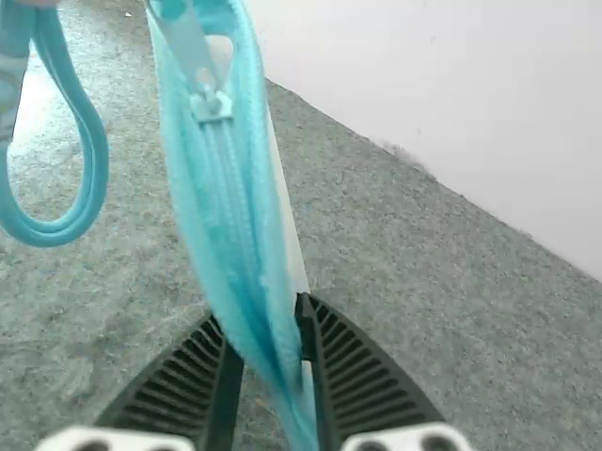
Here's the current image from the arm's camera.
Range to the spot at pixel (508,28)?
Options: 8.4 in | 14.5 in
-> 14.5 in
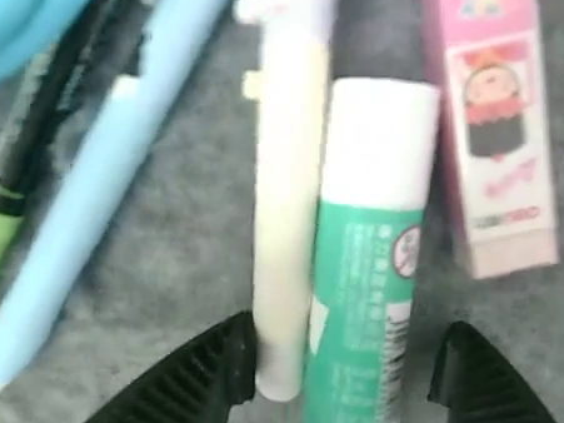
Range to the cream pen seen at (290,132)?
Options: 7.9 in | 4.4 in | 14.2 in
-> 4.4 in
